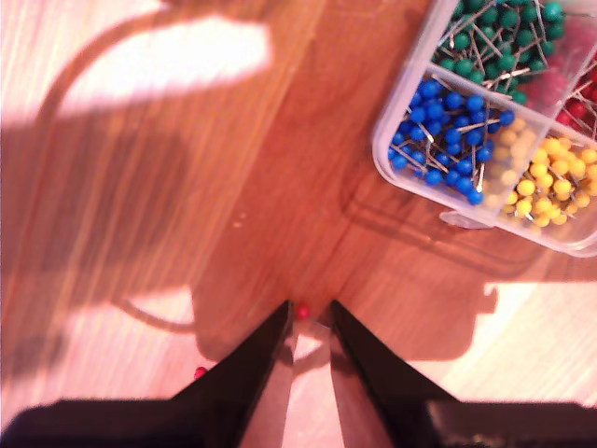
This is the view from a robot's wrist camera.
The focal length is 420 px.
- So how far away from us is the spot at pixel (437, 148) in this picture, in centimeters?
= 11.0
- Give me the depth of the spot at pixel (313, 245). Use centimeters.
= 12.3
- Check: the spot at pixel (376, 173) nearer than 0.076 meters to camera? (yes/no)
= No.
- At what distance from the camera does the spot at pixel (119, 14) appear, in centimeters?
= 10.2
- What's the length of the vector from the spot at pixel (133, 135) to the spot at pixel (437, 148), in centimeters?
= 7.9
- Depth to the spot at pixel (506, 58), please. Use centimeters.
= 9.7
